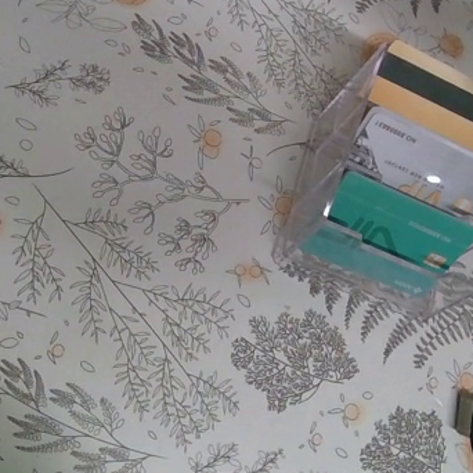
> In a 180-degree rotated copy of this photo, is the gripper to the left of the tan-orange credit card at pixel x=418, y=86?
no
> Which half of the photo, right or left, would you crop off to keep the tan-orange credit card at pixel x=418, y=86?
left
